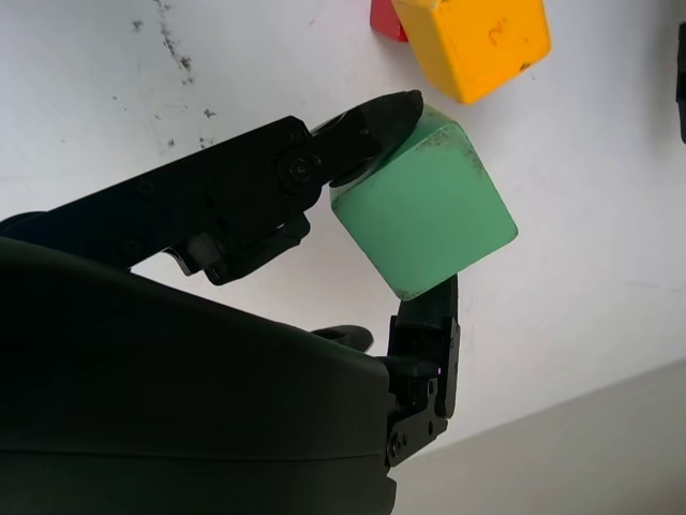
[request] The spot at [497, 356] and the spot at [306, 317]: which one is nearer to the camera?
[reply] spot at [306, 317]
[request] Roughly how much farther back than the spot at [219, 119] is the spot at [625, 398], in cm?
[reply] 37.4
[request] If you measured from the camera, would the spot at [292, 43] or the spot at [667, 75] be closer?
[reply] spot at [292, 43]
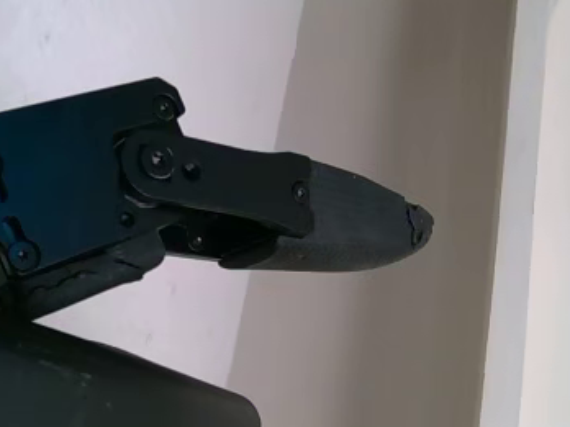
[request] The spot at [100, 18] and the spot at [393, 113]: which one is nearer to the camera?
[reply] spot at [100, 18]
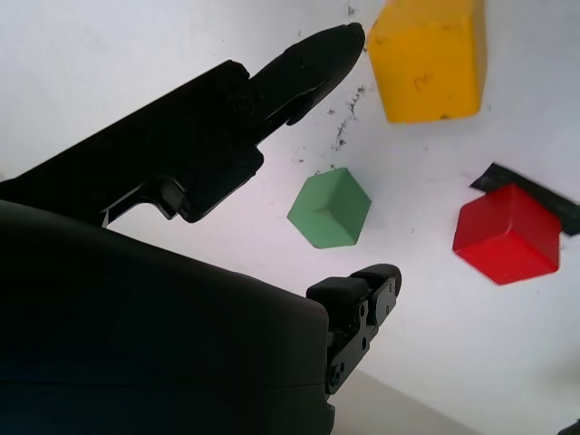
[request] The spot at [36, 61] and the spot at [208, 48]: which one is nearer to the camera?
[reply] spot at [208, 48]
